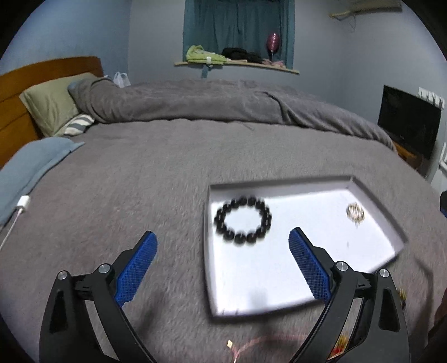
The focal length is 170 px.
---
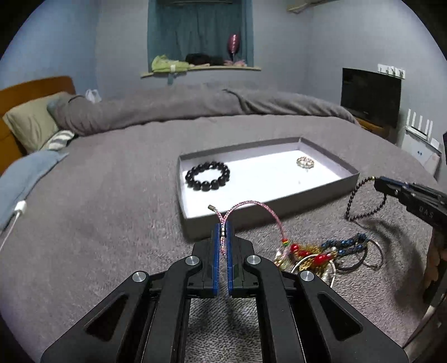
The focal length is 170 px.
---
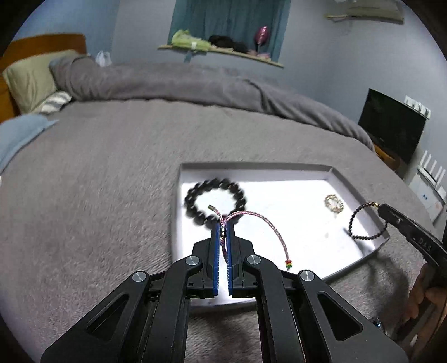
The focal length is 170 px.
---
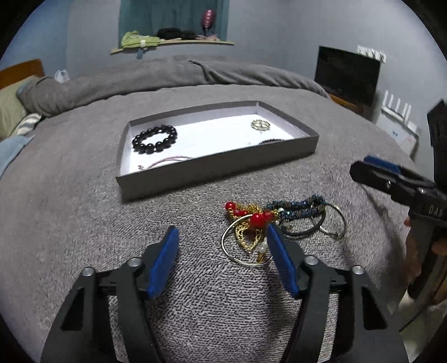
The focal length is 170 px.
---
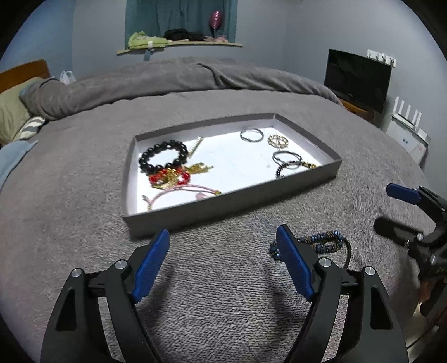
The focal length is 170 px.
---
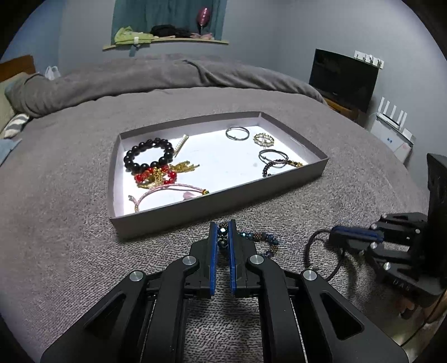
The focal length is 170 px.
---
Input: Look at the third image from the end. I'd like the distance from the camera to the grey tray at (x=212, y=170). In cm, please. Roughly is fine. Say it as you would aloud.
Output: Nineteen centimetres.
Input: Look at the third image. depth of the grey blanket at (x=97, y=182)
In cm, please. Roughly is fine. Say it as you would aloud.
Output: Twenty-two centimetres.
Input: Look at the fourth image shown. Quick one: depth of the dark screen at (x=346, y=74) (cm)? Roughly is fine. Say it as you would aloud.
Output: One hundred centimetres.
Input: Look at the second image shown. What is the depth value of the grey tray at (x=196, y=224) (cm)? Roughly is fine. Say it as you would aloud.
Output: Eighteen centimetres.
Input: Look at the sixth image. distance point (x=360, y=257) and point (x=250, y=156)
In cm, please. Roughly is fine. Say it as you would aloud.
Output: Twenty-two centimetres.
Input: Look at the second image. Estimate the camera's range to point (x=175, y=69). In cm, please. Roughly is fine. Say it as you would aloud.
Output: One hundred seventy-six centimetres.
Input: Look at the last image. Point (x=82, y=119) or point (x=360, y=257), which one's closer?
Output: Point (x=360, y=257).
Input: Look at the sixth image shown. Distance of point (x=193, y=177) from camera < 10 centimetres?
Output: Nope.
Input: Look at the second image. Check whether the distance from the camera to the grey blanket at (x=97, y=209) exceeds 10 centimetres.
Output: Yep.
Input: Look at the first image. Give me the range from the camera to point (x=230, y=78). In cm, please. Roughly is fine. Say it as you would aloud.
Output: One hundred eighty-nine centimetres.
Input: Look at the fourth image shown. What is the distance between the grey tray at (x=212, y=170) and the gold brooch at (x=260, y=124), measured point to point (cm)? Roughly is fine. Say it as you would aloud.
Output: Nineteen centimetres.
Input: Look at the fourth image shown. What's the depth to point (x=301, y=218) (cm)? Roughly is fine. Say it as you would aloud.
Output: Sixteen centimetres.
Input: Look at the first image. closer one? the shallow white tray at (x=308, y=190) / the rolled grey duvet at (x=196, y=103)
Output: The shallow white tray.
